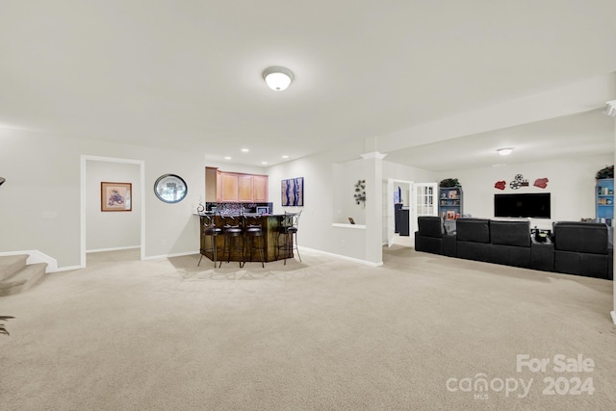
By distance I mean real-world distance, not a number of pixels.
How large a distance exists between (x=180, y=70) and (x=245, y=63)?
0.68m

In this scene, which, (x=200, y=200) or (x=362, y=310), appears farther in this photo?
(x=200, y=200)

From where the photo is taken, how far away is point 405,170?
8102mm

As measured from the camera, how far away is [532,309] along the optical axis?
2965mm

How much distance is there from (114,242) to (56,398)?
6601mm

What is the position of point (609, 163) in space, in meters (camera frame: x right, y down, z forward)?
(7.91, -1.11, 6.63)

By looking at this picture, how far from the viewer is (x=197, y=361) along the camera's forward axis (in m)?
2.01

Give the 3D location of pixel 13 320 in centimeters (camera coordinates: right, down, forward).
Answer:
(-315, 123, 270)

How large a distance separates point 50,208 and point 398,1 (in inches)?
247

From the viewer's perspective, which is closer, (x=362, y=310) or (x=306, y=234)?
(x=362, y=310)

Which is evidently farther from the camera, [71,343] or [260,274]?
[260,274]

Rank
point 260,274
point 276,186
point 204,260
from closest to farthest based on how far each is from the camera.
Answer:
1. point 260,274
2. point 204,260
3. point 276,186

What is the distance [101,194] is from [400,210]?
9.91 metres

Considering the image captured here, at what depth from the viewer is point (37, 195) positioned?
455cm

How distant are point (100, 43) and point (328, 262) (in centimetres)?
475

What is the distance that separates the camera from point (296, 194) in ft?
23.2

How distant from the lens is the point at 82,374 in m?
1.85

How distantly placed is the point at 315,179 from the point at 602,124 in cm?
522

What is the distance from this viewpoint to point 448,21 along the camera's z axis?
186cm

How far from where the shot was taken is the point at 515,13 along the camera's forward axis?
1.77 metres

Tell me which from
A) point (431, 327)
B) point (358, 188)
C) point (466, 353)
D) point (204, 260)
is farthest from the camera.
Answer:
point (358, 188)

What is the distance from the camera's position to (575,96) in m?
2.80

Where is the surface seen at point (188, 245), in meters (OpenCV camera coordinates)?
(-2.99, 1.01, 6.31)
